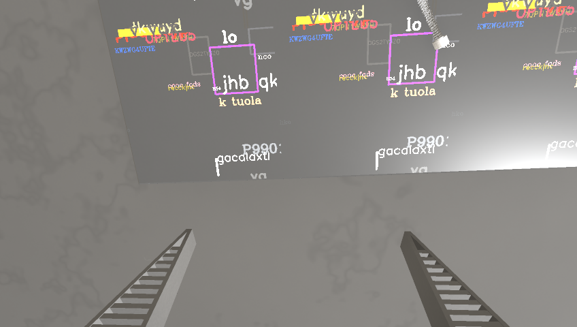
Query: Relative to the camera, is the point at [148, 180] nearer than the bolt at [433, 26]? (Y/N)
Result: N
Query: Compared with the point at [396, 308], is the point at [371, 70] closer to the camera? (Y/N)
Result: Y
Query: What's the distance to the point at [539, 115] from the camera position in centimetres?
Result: 10.1
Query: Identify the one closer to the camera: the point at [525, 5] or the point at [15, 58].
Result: point at [525, 5]
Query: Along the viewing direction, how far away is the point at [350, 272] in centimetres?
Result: 15.4
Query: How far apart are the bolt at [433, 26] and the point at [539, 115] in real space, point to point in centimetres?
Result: 5.4
